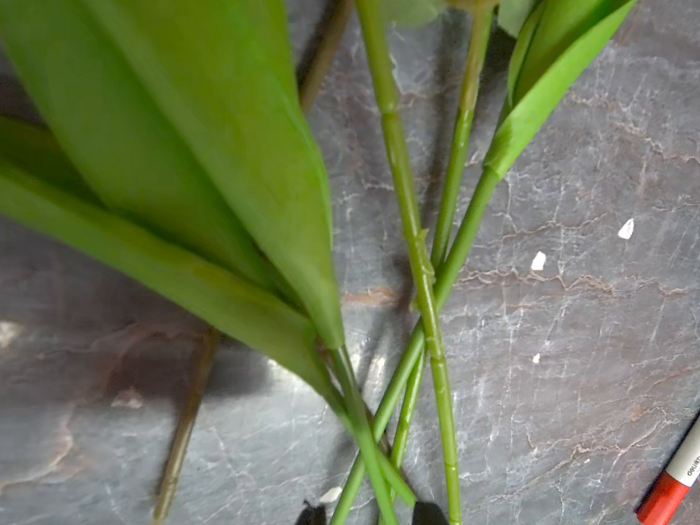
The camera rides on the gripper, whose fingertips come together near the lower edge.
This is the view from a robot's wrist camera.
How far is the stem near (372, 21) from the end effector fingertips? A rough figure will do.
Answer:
approximately 11 centimetres
